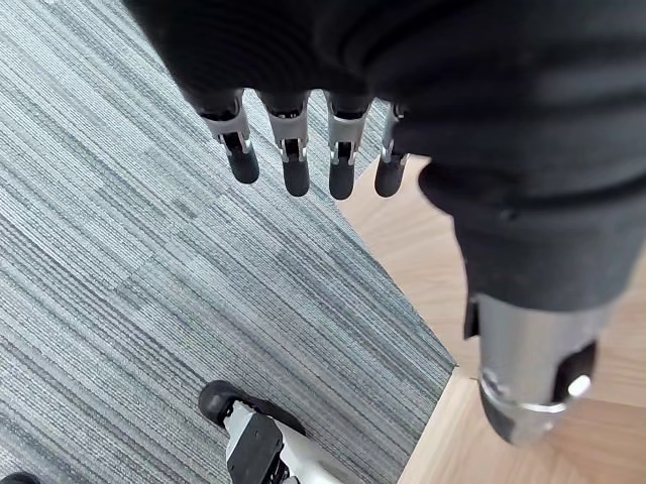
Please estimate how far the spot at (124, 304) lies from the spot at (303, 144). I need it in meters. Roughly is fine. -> 0.48
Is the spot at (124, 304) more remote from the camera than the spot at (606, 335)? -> yes
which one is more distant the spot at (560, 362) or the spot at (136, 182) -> spot at (136, 182)
